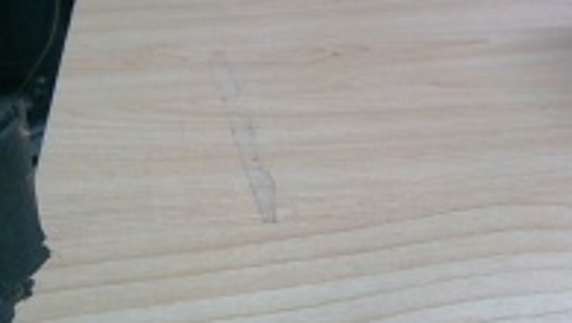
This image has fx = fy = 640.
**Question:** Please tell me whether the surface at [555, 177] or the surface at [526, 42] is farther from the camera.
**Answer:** The surface at [526, 42]

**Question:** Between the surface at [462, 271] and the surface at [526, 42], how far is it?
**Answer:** 20.7 cm

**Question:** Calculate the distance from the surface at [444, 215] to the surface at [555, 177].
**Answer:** 5.5 cm

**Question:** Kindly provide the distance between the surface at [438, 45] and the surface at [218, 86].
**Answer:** 13.4 cm

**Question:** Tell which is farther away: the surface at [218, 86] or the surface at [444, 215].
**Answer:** The surface at [218, 86]

